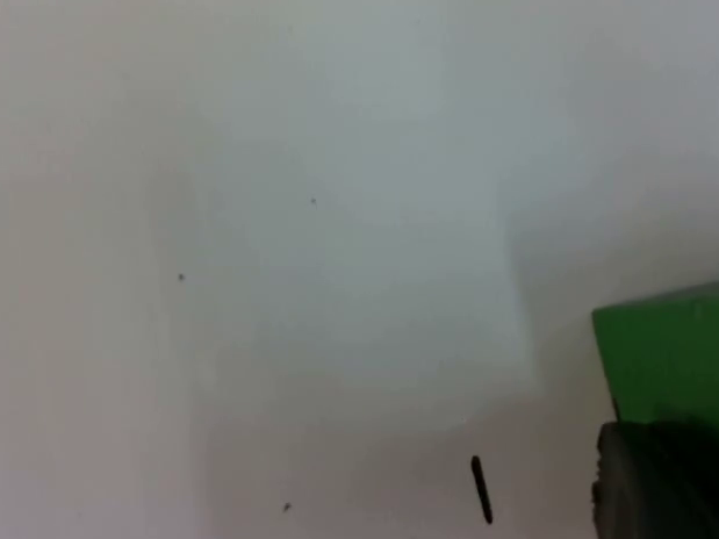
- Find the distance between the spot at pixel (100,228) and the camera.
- 13.6 cm.
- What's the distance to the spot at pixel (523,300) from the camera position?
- 14.8 cm.
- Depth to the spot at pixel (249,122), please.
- 14.4 cm.
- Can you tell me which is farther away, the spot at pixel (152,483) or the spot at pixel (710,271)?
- The spot at pixel (710,271).
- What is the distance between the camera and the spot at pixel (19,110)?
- 13.6 cm.
